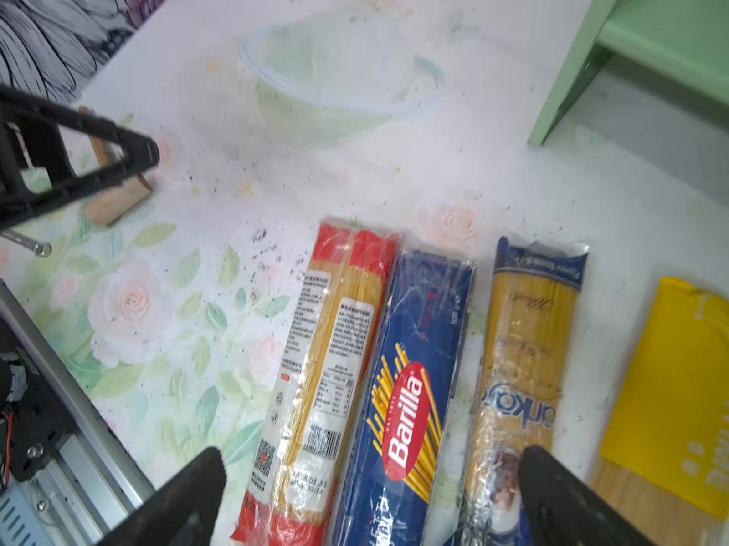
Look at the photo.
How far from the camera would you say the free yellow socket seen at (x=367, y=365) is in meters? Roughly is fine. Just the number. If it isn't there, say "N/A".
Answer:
N/A
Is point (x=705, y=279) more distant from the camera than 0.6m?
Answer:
Nope
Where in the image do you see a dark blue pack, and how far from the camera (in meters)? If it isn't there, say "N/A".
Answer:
(x=409, y=378), 0.24m
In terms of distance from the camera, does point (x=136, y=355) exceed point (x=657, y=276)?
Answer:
Yep
